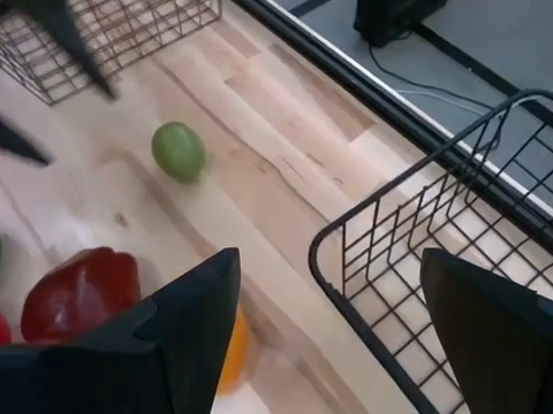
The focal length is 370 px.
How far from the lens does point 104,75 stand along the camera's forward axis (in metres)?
0.244

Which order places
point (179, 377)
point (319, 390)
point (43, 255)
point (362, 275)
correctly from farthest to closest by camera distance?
point (43, 255), point (362, 275), point (319, 390), point (179, 377)

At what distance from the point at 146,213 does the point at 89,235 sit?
0.183 ft

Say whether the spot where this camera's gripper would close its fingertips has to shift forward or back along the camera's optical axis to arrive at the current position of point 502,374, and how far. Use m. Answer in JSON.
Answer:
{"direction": "back", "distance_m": 0.040}

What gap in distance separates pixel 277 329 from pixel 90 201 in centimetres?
22.4

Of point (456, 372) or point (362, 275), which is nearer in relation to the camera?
point (456, 372)

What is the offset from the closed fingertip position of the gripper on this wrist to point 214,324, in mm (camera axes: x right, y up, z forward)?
(-32, -9, -24)

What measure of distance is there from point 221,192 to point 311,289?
131 millimetres

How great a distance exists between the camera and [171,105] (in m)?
0.432

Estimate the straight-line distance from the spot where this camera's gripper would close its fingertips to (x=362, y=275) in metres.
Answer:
0.230

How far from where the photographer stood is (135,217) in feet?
1.217

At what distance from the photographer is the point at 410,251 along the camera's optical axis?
330mm

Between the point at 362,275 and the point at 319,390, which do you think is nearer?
the point at 319,390

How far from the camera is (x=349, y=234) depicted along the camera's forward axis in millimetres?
345

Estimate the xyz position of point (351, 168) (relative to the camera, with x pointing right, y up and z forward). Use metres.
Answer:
(0.077, 0.039, 0.376)

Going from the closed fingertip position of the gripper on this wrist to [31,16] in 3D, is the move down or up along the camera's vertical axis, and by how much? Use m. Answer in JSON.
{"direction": "up", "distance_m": 0.123}

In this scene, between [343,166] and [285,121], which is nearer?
[343,166]

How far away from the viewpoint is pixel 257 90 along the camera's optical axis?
43.3 centimetres

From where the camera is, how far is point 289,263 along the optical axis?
1.108 feet

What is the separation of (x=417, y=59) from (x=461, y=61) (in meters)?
0.192

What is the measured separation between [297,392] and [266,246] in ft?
0.409

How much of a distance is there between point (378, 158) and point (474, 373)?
12.59 inches

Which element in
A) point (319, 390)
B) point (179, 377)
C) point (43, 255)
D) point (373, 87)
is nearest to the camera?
point (179, 377)

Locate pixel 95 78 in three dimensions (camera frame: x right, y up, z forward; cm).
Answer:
(-11.2, 8.0, 23.9)

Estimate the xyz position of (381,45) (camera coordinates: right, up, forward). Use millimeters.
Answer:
(470, 720, 1622)

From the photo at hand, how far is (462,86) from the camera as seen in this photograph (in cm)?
150.4

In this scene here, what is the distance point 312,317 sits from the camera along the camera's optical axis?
1.032 feet
